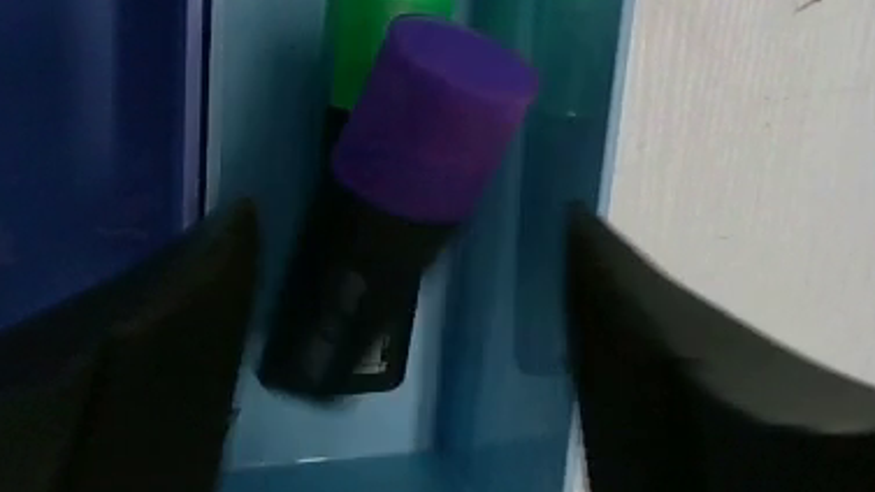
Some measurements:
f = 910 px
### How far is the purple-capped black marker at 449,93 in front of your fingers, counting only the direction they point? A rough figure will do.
Close to 2 cm.

